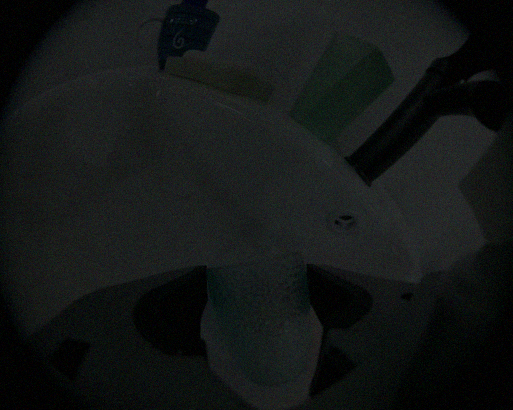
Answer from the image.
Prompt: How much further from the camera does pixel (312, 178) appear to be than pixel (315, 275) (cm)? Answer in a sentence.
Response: Seen from the camera, pixel (312, 178) lies further off than pixel (315, 275) by about 2.4 centimetres.

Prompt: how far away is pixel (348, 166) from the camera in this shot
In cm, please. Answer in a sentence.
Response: The z-distance from the camera to pixel (348, 166) is 10.4 centimetres.

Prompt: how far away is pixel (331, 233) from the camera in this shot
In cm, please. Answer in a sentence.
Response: From the viewpoint of this photo, pixel (331, 233) is 11.1 centimetres away.

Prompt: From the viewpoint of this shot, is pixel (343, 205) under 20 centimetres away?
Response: yes

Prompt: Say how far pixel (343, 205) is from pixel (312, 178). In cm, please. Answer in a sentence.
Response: From pixel (343, 205) to pixel (312, 178) it is 3.8 centimetres.

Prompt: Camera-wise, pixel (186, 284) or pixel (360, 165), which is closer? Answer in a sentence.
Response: In the depth comparison of pixel (186, 284) and pixel (360, 165), the closer one is pixel (186, 284).

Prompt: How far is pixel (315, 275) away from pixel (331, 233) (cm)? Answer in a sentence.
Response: Measured point to point, pixel (315, 275) and pixel (331, 233) are 5.8 centimetres apart.

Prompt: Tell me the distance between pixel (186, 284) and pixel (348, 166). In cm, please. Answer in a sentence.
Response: The vector from pixel (186, 284) to pixel (348, 166) has a length of 16.5 centimetres.

